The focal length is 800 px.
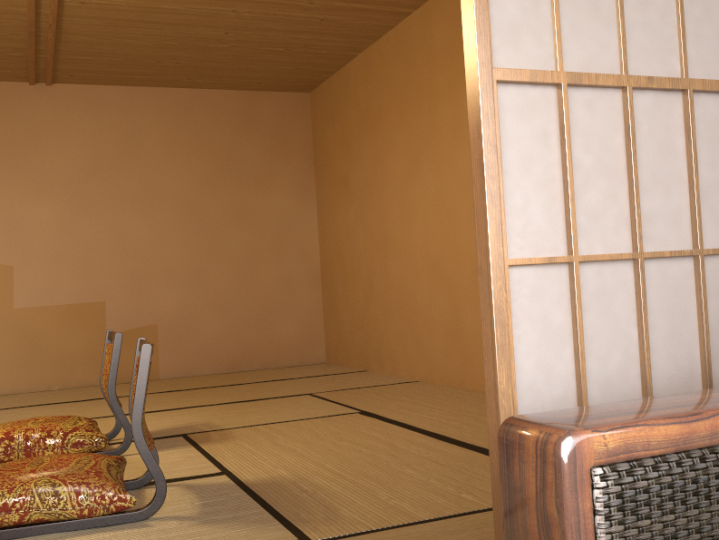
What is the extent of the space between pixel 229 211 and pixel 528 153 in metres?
4.57

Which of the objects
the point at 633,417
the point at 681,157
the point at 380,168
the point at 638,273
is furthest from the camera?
the point at 380,168

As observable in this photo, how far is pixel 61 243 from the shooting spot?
21.6 feet

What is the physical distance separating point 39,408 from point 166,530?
339 cm

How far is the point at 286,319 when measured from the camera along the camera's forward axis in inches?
286

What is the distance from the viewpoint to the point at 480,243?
1.26m

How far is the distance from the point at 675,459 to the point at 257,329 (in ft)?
21.2

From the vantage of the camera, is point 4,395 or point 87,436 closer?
point 87,436

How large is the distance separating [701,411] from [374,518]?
1.64 meters

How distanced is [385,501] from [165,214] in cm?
485

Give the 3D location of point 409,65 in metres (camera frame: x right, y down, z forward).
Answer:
(0.34, -1.40, 5.51)

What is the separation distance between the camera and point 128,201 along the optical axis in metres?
6.80

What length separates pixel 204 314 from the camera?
6998 mm

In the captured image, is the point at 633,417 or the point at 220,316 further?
the point at 220,316

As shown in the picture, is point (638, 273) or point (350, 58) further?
point (350, 58)

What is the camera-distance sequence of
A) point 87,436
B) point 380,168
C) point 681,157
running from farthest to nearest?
point 380,168 > point 87,436 > point 681,157

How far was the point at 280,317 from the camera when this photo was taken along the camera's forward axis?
23.8 feet

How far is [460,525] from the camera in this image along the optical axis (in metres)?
2.24

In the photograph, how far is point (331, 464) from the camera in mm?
3119

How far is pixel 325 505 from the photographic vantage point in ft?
8.33

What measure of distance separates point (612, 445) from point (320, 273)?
6647 mm

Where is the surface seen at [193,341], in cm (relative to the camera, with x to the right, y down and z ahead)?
(-143, 62, 695)

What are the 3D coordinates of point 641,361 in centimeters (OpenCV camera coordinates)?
(48, 15, 135)
